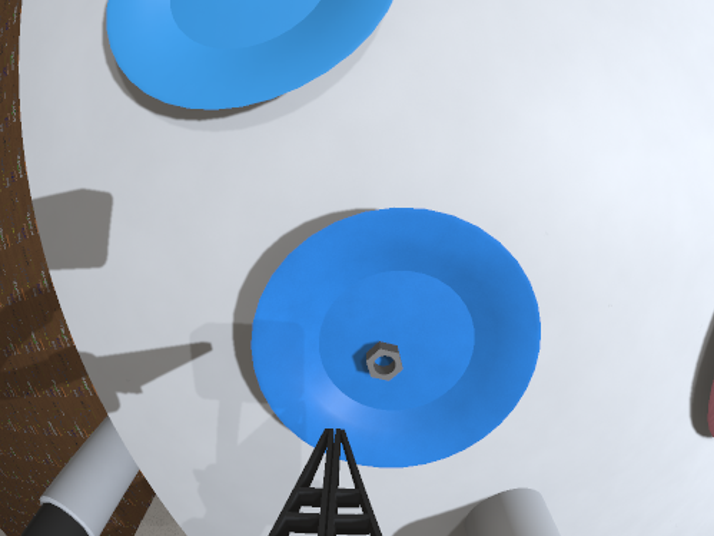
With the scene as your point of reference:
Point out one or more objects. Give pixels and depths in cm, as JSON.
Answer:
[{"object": "plate", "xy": [412, 305], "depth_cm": 20.6}, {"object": "nut", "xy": [384, 370], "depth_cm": 21.1}]

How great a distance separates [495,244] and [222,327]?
167 mm

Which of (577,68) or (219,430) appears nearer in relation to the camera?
(577,68)

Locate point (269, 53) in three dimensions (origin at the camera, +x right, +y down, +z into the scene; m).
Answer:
(-0.046, -0.113, 0.167)

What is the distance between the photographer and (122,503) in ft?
4.715

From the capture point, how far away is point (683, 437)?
9.63 inches

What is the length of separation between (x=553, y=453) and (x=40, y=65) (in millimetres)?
499

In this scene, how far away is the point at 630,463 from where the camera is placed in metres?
0.250

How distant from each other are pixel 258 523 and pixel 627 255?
370 mm

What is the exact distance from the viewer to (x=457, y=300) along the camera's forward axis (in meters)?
0.205

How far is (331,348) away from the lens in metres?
0.214

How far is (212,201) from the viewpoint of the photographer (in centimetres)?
19.6

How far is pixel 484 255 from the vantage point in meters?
0.184

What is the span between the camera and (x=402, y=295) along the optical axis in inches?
8.06

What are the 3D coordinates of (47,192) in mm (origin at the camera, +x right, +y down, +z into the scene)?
(-221, -57, 194)

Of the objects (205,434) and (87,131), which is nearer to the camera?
(87,131)

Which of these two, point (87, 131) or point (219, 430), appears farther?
point (219, 430)

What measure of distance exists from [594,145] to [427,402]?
19.4cm
